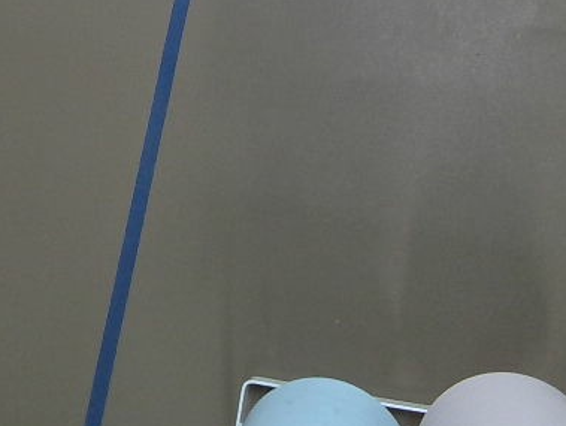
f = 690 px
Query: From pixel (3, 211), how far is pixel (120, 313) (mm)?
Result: 97mm.
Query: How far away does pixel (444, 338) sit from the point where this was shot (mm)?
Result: 381mm.
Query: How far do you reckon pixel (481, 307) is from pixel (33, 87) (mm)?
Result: 296mm.
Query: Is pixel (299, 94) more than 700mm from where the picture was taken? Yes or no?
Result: No.
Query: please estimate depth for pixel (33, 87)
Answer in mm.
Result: 425mm.
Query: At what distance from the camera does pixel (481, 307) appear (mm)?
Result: 379mm.
